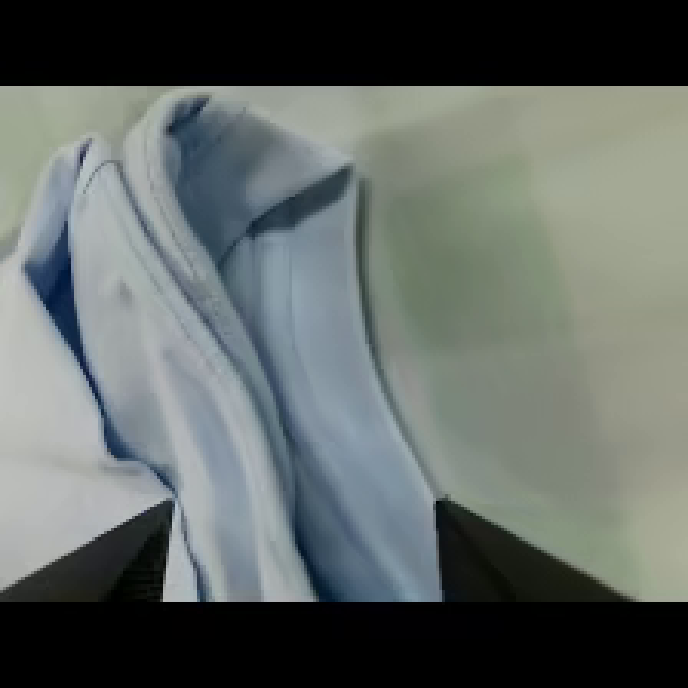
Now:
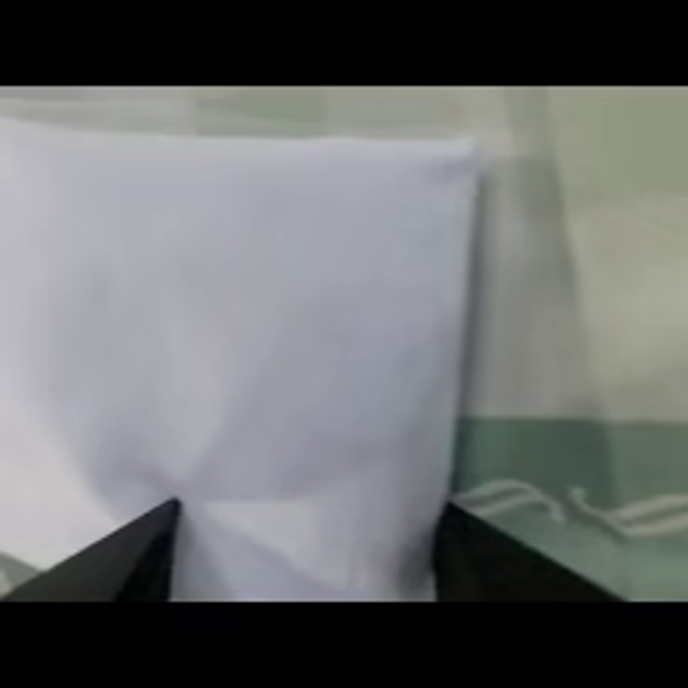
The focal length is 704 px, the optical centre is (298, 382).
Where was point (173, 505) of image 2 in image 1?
on the gripper
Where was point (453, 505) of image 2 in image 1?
on the gripper
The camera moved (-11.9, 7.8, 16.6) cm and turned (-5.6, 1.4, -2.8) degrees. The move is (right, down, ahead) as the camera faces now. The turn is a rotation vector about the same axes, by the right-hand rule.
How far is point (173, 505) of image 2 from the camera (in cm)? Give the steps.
In image 1: it moves with the camera, so can't triangulate
Depth by eye ≈ 19.1 cm
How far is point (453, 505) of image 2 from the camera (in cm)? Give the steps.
In image 1: it moves with the camera, so can't triangulate
Depth by eye ≈ 18.1 cm
